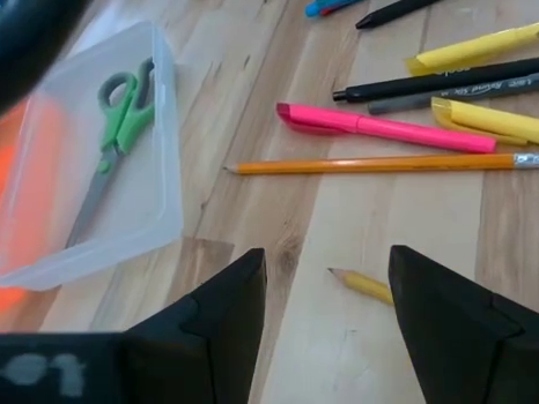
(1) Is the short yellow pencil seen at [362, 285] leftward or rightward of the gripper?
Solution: right
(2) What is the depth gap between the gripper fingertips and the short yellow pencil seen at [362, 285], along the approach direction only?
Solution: 2.5 inches
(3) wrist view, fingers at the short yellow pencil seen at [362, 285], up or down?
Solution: down
